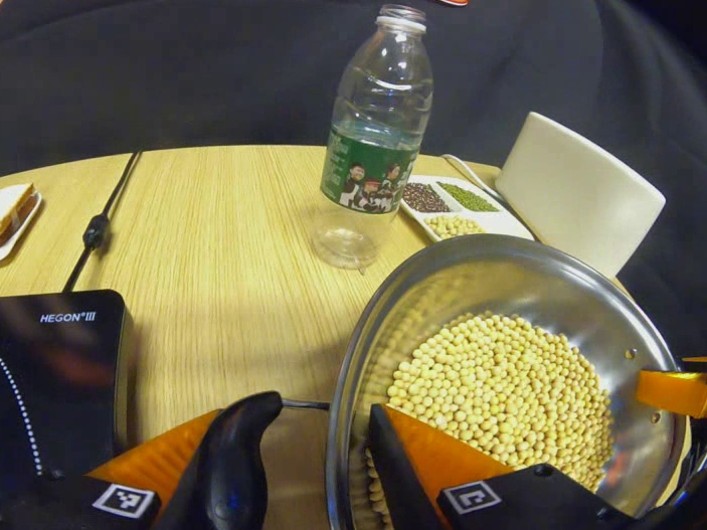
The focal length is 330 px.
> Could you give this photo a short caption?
Gripper at a pan of soybeans
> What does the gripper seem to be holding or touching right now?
The gripper's fingers are at the rim of a metal pan.
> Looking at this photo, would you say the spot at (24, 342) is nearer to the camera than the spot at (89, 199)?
Yes
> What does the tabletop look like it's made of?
It looks like light-coloured wood or a wood-effect surface.
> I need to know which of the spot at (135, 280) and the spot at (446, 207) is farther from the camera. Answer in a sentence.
The spot at (446, 207) is deeper.
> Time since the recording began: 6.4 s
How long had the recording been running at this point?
It had been running for 6.4 seconds.
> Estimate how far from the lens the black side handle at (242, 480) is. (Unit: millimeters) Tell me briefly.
Close to 81 millimetres.
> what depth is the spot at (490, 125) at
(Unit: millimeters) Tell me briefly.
Close to 442 millimetres.
